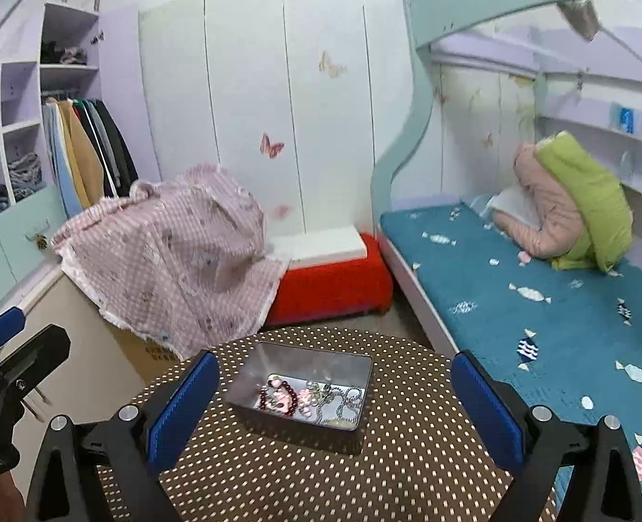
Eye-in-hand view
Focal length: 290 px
In camera coordinates, the spot at column 487, row 268 has a depth of 1.00 m.
The 3D distance between the spot at column 190, row 112 and the spot at column 407, row 202 comes to 1.27 m.
From the viewpoint of this photo, the spot at column 243, row 288 is 1.25 m away.
For the spot at column 407, row 202 versus the spot at column 190, row 112, closer to the camera is the spot at column 190, row 112.
